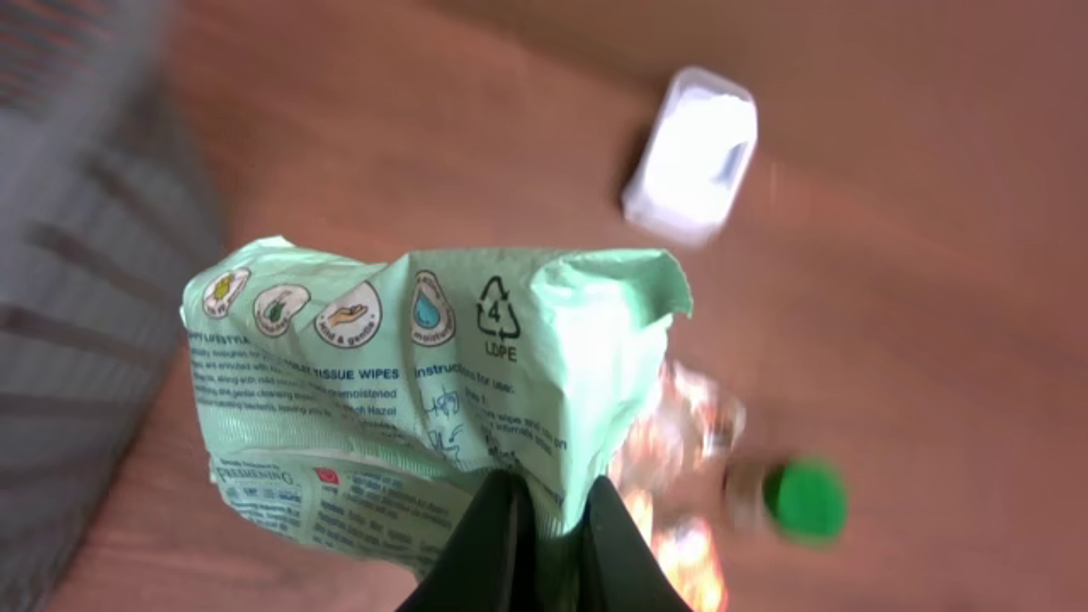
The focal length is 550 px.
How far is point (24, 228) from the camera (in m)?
0.202
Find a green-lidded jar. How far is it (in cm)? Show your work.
Position in the image: (787, 492)
Opposite edges: (725, 502), (845, 502)
Apparent size = 845 - 725 = 120 px
Real size ≈ 10.1 cm
Depth = focal length × real size / apparent size = 550 × 10.1 / 120 = 46.3 cm
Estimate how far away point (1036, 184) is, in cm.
56.3
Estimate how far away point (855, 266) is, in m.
0.621
